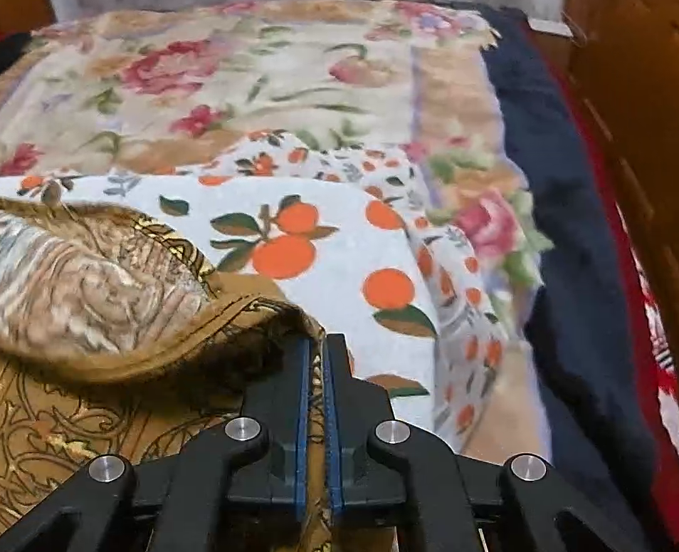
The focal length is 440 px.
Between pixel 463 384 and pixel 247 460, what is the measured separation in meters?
0.28

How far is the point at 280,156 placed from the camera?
22.89 inches

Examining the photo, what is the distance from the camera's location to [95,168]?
63.0 cm

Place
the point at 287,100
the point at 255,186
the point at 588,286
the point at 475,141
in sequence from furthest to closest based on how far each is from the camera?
1. the point at 287,100
2. the point at 475,141
3. the point at 588,286
4. the point at 255,186

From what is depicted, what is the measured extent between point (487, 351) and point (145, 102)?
789 millimetres

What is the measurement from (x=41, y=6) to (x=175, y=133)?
177.3cm

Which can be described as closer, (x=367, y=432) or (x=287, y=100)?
(x=367, y=432)

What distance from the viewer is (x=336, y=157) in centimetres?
60.2

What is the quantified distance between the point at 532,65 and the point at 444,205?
54.0 cm

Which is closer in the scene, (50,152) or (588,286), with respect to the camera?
(588,286)

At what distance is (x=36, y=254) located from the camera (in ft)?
0.45

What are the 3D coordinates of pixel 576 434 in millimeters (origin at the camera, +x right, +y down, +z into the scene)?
(247, 170, 389)

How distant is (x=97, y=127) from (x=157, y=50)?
0.36m

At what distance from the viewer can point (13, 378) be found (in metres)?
0.12

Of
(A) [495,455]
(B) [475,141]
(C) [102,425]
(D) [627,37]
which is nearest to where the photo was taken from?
(C) [102,425]

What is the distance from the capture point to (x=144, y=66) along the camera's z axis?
889mm

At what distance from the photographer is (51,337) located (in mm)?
121

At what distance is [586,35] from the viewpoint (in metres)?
1.37

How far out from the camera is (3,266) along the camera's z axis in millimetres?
134

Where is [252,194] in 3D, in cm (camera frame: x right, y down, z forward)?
(-4.3, -4.0, 21.3)

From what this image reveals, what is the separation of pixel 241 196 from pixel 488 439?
336 mm

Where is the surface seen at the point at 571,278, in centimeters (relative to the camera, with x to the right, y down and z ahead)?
(29.3, 1.0, 50.1)

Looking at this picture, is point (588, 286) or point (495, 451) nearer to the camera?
point (495, 451)
